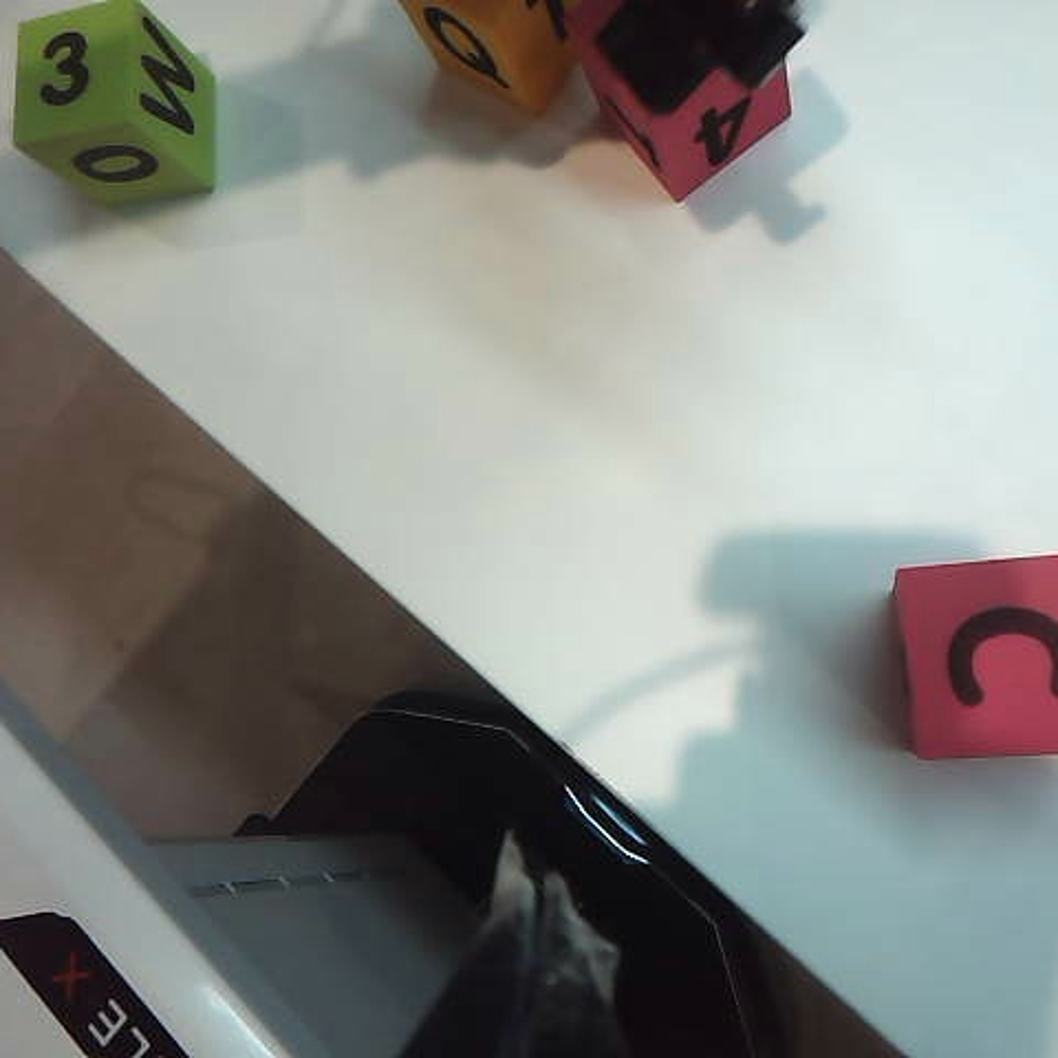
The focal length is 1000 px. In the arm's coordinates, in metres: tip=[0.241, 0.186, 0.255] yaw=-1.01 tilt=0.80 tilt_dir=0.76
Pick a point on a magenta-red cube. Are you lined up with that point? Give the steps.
Magenta-red cube: at (1006, 638)
Spot straight below the gripper: (759, 813)
Offset right in the image ≈ 0.069 m
Offset up in the image ≈ 0.048 m
Image right, in the arm's axes = (cos(yaw), sin(yaw)) = (cos(-1.01), sin(-1.01)) = (0.532, -0.847)
Image up, in the arm's axes = (-sin(yaw), cos(yaw)) = (0.847, 0.532)
Move = offset right × image right + offset up × image up = 0.069 × (0.532, -0.847) + 0.048 × (0.847, 0.532) = (0.077, -0.033) m
Goal = tip + move = (0.241, 0.186) + (0.077, -0.033) = (0.318, 0.153) m
Distance to move = √(0.077² + (-0.033)²) = 0.084 m
Lined up (within 0.02 m)? 0.084 ≥ 0.02, so no
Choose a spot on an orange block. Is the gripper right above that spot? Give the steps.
Orange block: at (508, 45)
Spot straight below the gripper: (759, 813)
Offset right in the image ≈ -0.076 m
Offset up in the image ≈ 0.247 m
Image right, in the arm's axes = (cos(yaw), sin(yaw)) = (cos(-1.01), sin(-1.01)) = (0.532, -0.847)
Image up, in the arm's axes = (-sin(yaw), cos(yaw)) = (0.847, 0.532)
Move = offset right × image right + offset up × image up = -0.076 × (0.532, -0.847) + 0.247 × (0.847, 0.532) = (0.169, 0.196) m
Goal = tip + move = (0.241, 0.186) + (0.169, 0.196) = (0.410, 0.382) m
Distance to move = √(0.169² + 0.196²) = 0.259 m
Lined up (within 0.02 m)? 0.259 ≥ 0.02, so no
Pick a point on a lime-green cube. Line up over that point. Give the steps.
Lime-green cube: at (115, 100)
Spot straight below the gripper: (759, 813)
Offset right in the image ≈ -0.220 m
Offset up in the image ≈ 0.241 m
Image right, in the arm's axes = (cos(yaw), sin(yaw)) = (cos(-1.01), sin(-1.01)) = (0.532, -0.847)
Image up, in the arm's axes = (-sin(yaw), cos(yaw)) = (0.847, 0.532)
Move = offset right × image right + offset up × image up = -0.220 × (0.532, -0.847) + 0.241 × (0.847, 0.532) = (0.087, 0.315) m
Goal = tip + move = (0.241, 0.186) + (0.087, 0.315) = (0.328, 0.501) m
Distance to move = √(0.087² + 0.315²) = 0.327 m
Lined up to begin with (within 0.02 m)? 0.327 ≥ 0.02, so no
